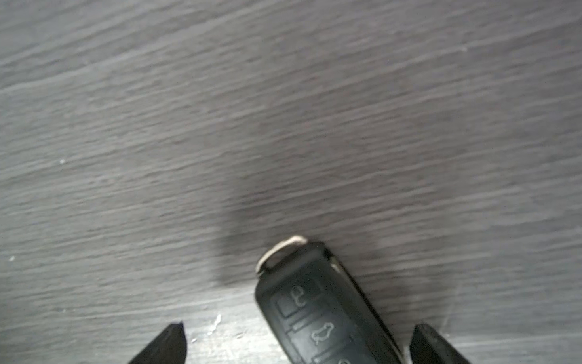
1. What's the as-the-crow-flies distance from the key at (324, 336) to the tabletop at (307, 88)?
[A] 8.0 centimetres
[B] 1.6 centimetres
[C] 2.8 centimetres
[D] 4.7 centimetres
[A] 8.0 centimetres
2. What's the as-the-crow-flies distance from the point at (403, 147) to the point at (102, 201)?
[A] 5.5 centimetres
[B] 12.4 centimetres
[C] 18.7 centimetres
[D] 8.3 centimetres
[B] 12.4 centimetres
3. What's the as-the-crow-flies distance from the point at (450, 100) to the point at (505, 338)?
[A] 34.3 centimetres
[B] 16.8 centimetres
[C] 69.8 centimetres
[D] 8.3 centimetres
[D] 8.3 centimetres
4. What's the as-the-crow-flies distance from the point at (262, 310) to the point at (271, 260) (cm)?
1.8 centimetres.
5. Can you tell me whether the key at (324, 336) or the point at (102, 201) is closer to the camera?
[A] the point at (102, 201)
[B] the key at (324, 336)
[B] the key at (324, 336)
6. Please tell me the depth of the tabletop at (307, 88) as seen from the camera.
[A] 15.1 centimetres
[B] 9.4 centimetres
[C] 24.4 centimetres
[B] 9.4 centimetres
